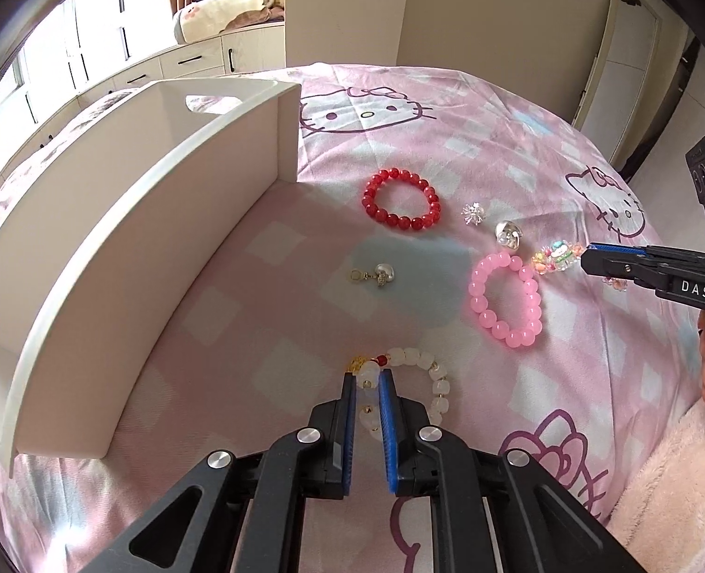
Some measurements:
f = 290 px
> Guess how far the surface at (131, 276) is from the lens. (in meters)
0.12 m.
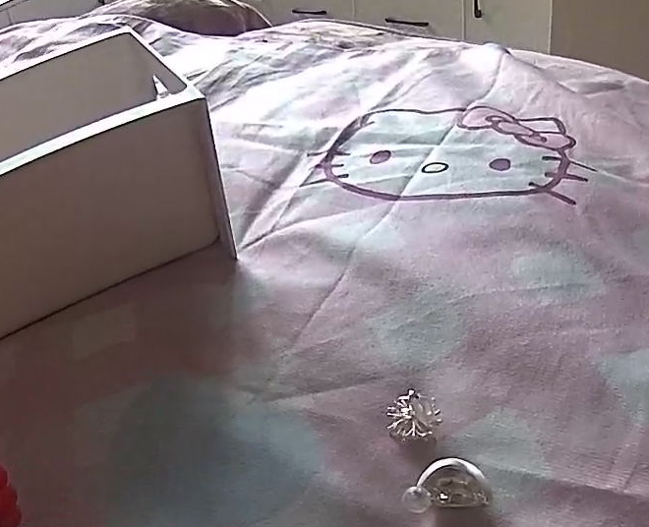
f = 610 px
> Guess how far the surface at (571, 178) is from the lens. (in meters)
0.32 m.
